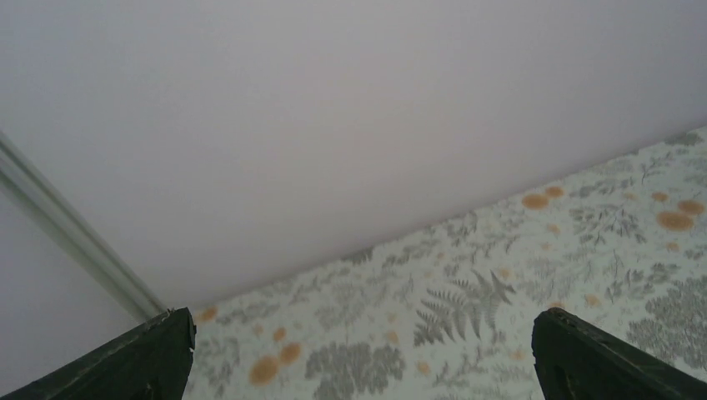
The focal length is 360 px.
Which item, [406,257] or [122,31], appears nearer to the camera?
[122,31]

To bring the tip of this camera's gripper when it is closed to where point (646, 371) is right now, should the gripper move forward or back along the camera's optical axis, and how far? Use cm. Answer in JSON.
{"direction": "back", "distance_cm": 3.6}

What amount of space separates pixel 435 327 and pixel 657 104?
53.8cm

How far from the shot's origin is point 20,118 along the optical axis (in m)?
0.395

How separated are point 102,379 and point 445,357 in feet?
1.419

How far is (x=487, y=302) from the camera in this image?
18.87 inches

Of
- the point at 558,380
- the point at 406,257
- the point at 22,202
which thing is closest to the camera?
the point at 558,380

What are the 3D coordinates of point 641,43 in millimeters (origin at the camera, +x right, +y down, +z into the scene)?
(423, -229, 527)

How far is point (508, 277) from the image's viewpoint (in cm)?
50.0

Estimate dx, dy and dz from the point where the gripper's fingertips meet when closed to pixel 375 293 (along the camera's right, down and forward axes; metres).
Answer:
(0.029, 0.106, 0.440)

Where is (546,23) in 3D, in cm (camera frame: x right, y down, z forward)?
(25.5, -23.3, 47.5)

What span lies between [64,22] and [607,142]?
783 mm

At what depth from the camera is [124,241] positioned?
51.0cm

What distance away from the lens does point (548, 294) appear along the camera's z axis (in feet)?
1.525

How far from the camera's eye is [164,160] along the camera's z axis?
1.507 ft

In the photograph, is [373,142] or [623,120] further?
[623,120]

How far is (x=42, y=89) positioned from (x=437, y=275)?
21.05 inches

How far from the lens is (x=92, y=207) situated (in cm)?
47.0

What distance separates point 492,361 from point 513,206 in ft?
0.915

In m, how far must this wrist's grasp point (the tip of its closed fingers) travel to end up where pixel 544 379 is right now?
0.047

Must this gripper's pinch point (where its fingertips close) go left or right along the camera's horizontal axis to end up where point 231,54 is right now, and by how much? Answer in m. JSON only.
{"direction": "left", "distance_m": 0.143}

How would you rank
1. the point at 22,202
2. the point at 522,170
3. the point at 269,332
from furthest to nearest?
1. the point at 522,170
2. the point at 269,332
3. the point at 22,202

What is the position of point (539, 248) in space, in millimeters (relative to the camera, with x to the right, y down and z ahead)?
(269, 73, 524)

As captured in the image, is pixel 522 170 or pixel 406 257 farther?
pixel 522 170

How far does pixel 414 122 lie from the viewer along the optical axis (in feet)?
1.689

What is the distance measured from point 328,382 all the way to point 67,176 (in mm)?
411

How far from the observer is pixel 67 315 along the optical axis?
1.389 ft
